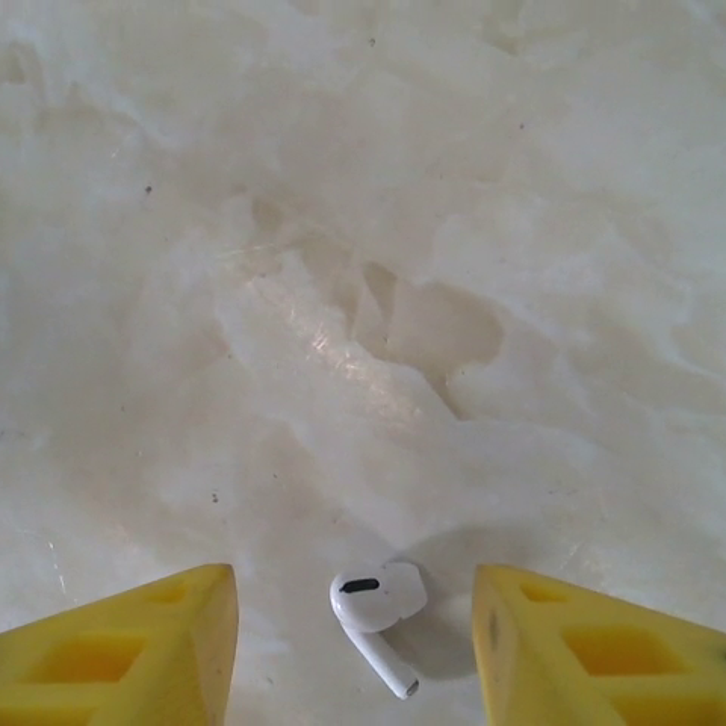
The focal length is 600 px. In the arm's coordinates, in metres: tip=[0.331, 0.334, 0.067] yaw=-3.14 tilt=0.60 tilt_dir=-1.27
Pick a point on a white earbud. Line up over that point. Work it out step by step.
White earbud: at (375, 598)
Where the gripper would land: (397, 536)
Error right in the picture ~ -0.005 m
Error up in the picture ~ -0.014 m
Picture right, in the arm's axes = (cos(yaw), sin(yaw)) = (cos(-3.14), sin(-3.14)) = (-1.000, -0.002)
Picture up, in the arm's axes = (-sin(yaw), cos(yaw)) = (0.002, -1.000)
Move = error right * picture right + error up * picture up = -0.005 * (-1.000, -0.002) + (-0.014) * (0.002, -1.000) = (0.005, 0.014) m
Target = tip + move = (0.331, 0.334) + (0.005, 0.014) = (0.336, 0.348) m
Distance to move = sqrt(0.005**2 + 0.014**2) = 0.015 m
Lined up before moving (within 0.02 m)? 0.015 < 0.02, so yes
